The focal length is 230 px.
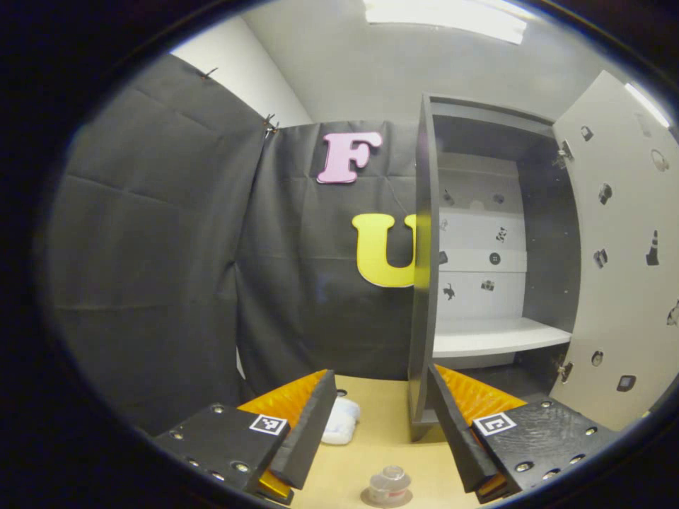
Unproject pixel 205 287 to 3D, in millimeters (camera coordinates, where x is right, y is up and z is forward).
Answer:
(-554, -145, 800)

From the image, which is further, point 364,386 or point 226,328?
point 226,328

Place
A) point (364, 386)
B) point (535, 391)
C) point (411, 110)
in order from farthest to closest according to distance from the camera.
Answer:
point (411, 110) → point (364, 386) → point (535, 391)

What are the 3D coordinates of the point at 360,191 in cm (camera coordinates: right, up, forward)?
(8.4, 31.2, 95.4)

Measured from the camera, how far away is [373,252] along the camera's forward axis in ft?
2.918

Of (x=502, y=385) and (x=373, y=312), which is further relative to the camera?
(x=373, y=312)

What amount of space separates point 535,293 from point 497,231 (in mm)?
268

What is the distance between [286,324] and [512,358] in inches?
35.84

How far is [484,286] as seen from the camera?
604mm

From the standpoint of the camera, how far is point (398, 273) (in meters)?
0.848

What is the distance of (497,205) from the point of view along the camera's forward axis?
2.014 feet

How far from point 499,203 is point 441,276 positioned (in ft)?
1.185

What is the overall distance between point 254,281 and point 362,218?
57.1 centimetres

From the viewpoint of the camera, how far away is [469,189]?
0.648 meters

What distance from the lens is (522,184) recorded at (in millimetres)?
568

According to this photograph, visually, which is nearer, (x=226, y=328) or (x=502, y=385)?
(x=502, y=385)

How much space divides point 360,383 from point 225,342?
0.618m

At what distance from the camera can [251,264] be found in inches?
38.36

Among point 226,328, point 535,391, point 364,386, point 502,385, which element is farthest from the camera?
point 226,328

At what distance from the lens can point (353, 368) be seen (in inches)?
34.77

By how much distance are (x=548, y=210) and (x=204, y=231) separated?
1.202m

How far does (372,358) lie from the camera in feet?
2.833

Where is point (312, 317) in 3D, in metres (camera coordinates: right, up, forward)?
(-0.123, -0.300, 0.928)
